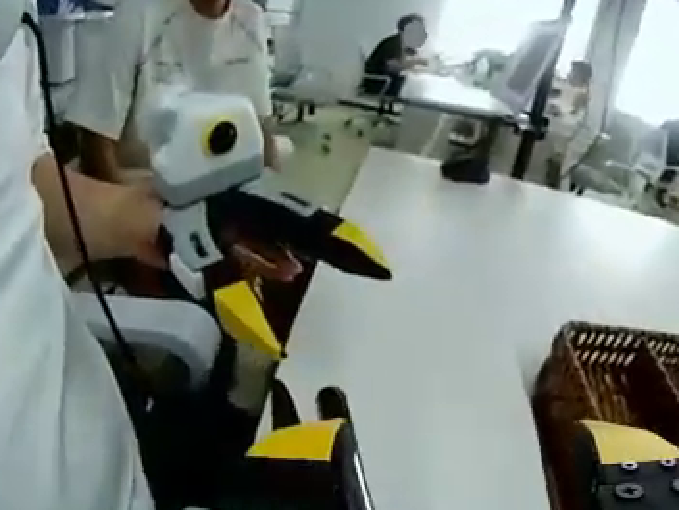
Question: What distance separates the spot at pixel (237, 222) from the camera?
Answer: 29.1 cm

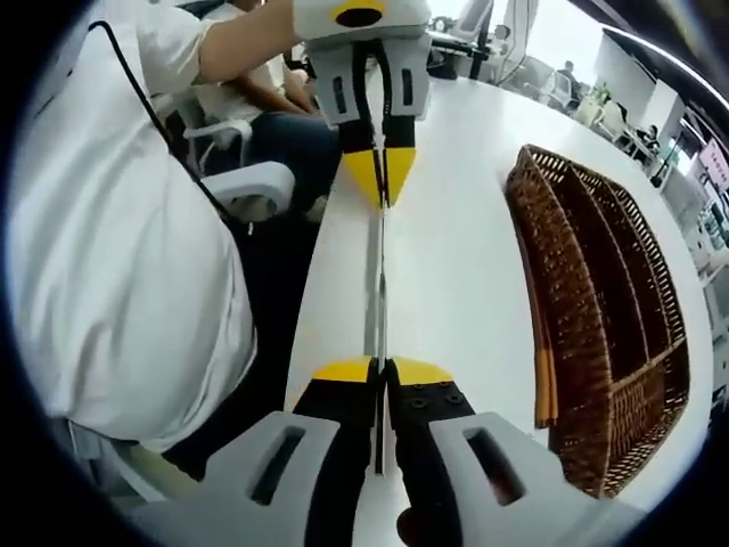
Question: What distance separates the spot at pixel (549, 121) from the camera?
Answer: 44.3 cm

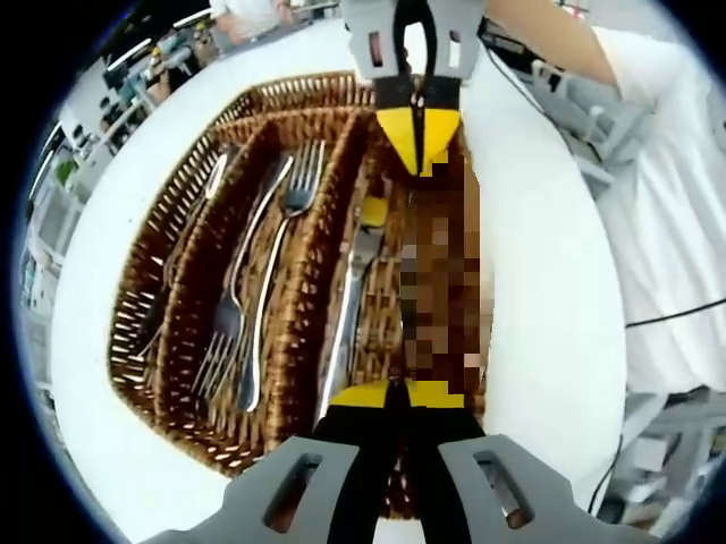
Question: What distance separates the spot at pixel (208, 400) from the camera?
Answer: 10.7 cm

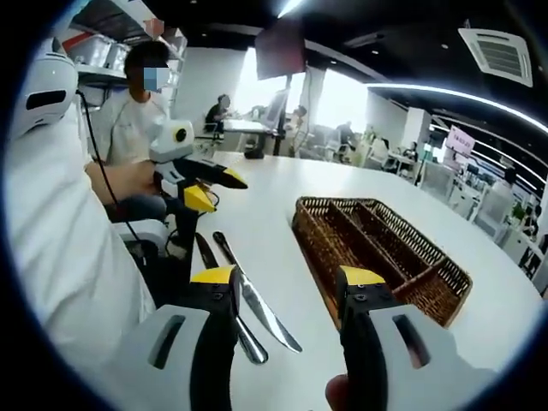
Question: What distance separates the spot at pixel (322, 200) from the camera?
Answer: 38.7 cm

